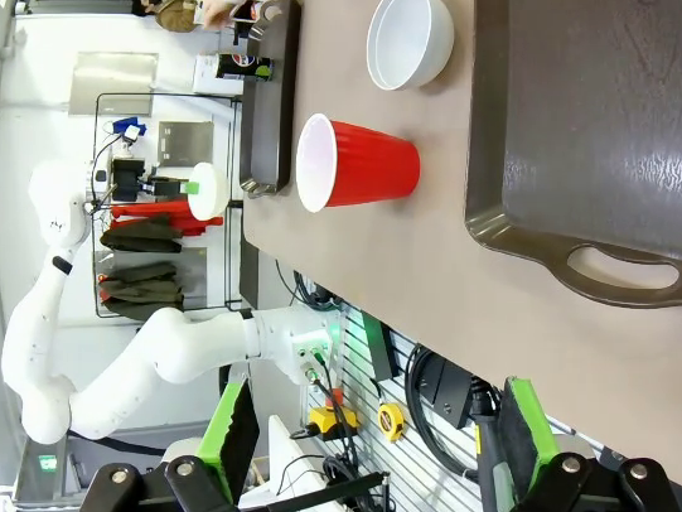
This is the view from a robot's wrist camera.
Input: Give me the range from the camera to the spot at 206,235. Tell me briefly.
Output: Maybe 4.44 meters.
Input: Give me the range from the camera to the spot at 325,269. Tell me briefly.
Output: Maybe 0.69 meters.
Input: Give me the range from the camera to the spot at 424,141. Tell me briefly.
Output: Maybe 0.46 meters.
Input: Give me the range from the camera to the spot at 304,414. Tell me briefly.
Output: Maybe 1.20 meters.
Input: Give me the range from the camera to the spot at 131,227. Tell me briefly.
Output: Maybe 4.00 meters.
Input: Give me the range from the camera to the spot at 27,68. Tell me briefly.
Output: Maybe 3.54 meters.
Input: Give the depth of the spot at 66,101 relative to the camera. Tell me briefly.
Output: I'd say 3.75 meters.
